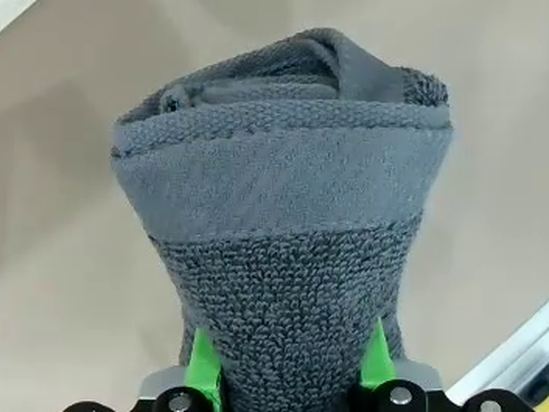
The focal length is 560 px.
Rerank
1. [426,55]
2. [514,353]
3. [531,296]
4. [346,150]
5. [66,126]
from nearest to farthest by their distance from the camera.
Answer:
[346,150], [66,126], [426,55], [531,296], [514,353]

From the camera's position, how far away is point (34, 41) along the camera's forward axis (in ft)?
0.828

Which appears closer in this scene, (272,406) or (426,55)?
(272,406)

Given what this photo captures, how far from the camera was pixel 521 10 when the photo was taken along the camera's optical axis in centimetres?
30.2

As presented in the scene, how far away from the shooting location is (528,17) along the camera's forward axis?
11.94 inches

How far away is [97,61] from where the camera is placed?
10.25 inches

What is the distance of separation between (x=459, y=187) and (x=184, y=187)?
0.236 m

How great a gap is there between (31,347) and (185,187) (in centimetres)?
21.5

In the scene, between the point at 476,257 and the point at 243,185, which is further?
the point at 476,257

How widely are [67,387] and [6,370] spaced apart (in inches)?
1.36

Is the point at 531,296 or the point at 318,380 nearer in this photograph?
the point at 318,380

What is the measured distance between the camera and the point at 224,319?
0.111m

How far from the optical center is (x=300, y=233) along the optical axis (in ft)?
0.345

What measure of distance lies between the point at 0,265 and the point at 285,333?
210 millimetres

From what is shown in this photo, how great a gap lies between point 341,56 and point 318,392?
0.070 meters

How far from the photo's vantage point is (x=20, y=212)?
0.263 meters

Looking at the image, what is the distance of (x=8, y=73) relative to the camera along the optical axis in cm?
25.2

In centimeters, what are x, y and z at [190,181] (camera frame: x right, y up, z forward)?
(-1.6, 0.5, 10.6)

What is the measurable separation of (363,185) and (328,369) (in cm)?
3.9

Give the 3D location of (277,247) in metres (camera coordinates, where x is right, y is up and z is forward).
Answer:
(0.001, -0.008, 0.106)

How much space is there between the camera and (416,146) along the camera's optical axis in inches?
4.22

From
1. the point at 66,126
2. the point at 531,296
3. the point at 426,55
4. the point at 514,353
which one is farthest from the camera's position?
the point at 514,353

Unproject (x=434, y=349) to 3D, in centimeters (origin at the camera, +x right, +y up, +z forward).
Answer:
(9.5, -8.6, 32.1)
